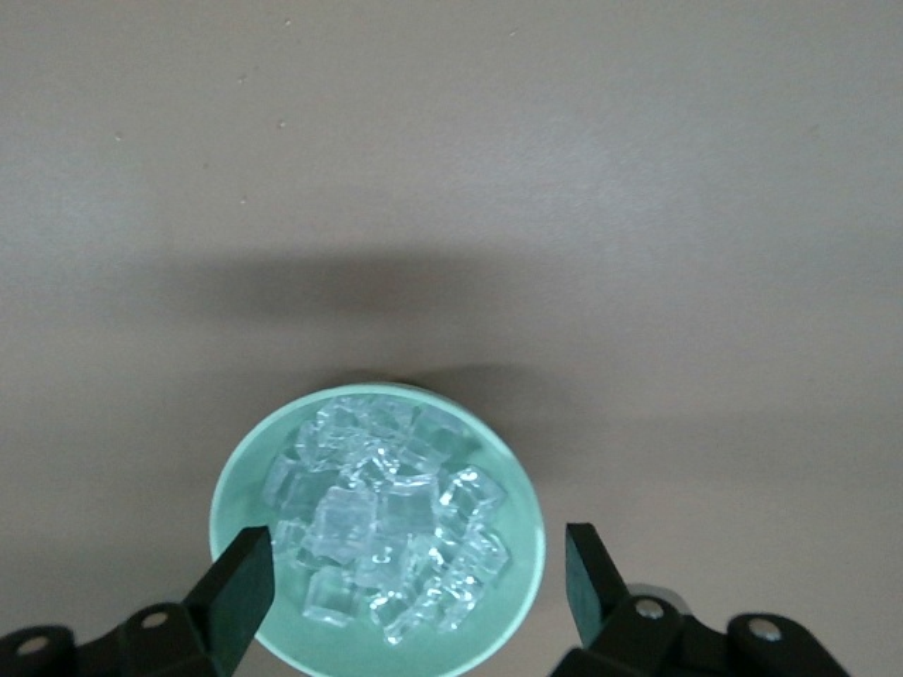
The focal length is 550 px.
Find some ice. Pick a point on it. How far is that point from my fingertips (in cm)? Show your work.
Where the fingertips would meet: pixel (418, 539), depth: about 16.4 cm
Ice: pixel (330, 598), depth: about 25.2 cm
Forward = object depth - fingertip depth = 25.2 - 16.4 = 8.8 cm
Right of the fingertips: about -4.7 cm
Down from the fingertips: about 6.0 cm
Straight-line distance = sqrt(forward^2 + right^2 + down^2) = sqrt(8.8^2 + (-4.7)^2 + 6.0^2) = 11.6 cm
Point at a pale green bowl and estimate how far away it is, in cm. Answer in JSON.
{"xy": [320, 649], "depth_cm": 24.1}
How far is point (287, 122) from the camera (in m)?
0.239
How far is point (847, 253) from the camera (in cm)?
24.2
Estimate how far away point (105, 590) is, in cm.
28.6
